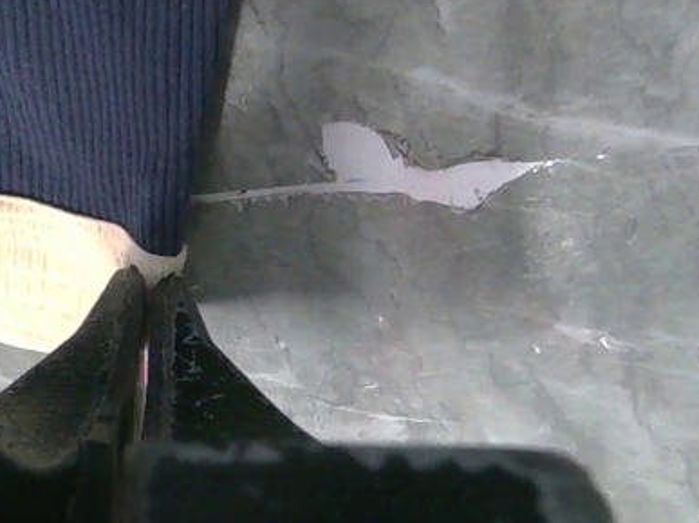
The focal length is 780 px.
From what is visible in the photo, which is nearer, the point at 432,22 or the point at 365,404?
the point at 432,22

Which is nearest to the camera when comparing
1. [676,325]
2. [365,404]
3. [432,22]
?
[432,22]

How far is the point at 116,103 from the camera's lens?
0.13 m

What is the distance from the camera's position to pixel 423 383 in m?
0.15

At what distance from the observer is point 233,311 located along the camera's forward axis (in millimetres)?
151

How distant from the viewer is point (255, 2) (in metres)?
0.12

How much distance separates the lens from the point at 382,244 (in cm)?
13.7

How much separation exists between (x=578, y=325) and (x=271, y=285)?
52 mm

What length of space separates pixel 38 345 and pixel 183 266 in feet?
0.15

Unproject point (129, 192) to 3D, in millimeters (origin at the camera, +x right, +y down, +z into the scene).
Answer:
(-40, -12, 136)

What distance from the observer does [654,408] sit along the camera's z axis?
5.71 inches

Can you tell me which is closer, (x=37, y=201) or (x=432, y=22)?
(x=432, y=22)

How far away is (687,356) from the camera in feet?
0.45

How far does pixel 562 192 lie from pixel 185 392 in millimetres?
68

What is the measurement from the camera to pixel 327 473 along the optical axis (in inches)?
1.35

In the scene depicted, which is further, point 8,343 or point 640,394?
point 8,343

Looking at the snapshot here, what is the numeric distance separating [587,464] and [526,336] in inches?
1.20

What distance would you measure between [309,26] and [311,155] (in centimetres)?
2.2

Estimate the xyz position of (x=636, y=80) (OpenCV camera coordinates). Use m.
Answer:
(0.038, -0.025, 0.114)

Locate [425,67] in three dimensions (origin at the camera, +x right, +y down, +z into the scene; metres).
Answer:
(0.011, -0.029, 0.118)

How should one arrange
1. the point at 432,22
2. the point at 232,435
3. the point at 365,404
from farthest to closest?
the point at 365,404
the point at 432,22
the point at 232,435

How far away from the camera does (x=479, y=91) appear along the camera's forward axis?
0.12 metres
